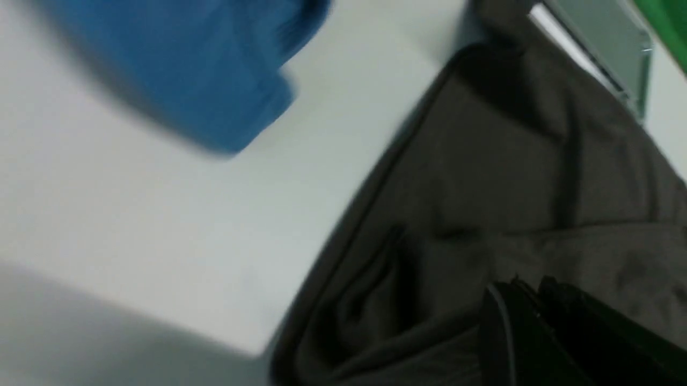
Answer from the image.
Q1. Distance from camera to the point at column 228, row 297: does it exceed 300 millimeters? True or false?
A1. False

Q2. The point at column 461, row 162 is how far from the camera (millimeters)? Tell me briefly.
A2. Its depth is about 309 millimeters.

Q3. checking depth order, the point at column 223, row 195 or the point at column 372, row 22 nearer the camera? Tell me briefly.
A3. The point at column 223, row 195, I think.

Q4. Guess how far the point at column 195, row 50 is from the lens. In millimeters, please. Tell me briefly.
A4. The depth is 198 millimeters.

